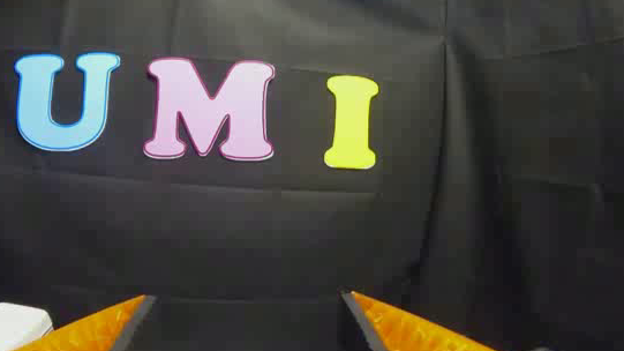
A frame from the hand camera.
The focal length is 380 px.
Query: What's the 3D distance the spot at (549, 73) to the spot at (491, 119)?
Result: Approximately 0.241 meters.
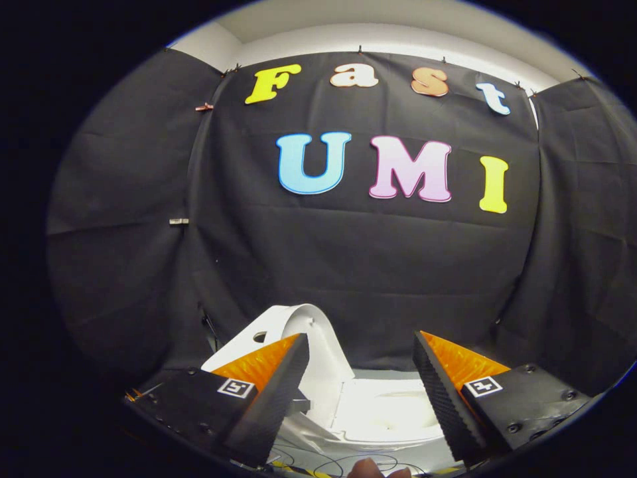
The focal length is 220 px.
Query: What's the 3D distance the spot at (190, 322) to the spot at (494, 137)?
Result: Approximately 2.095 meters.
